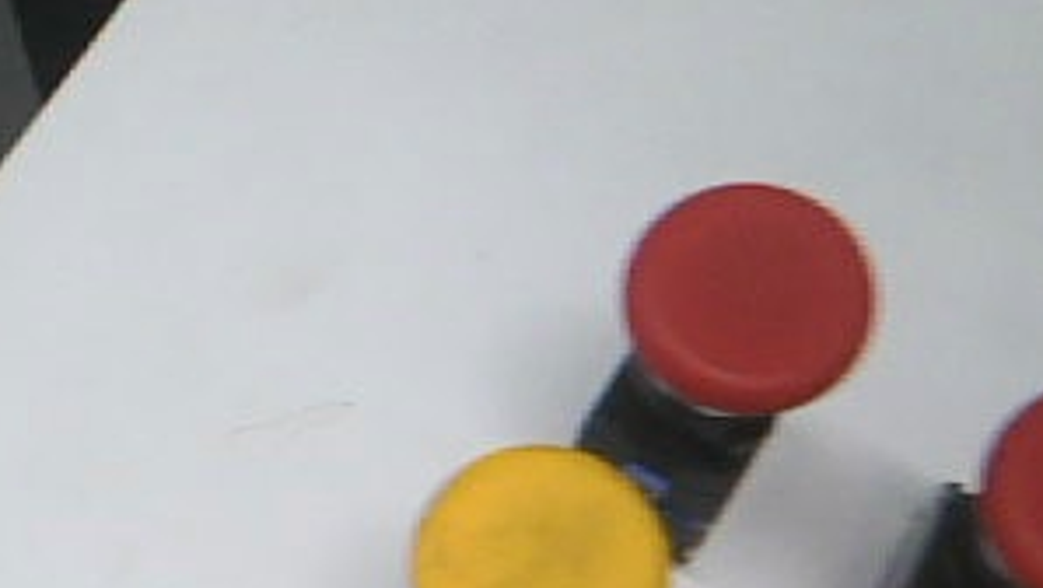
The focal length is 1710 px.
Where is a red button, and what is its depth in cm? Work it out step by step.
Pixel: (747, 285)
Edges: (628, 299), (873, 299)
Apparent span = 873 - 628 = 245 px
Real span ≈ 3.7 cm
Depth = focal length * real span / apparent span = 1710 * 3.7 / 245 = 25.8 cm
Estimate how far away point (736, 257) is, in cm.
26.1
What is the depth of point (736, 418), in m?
0.271
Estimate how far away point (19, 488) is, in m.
0.332
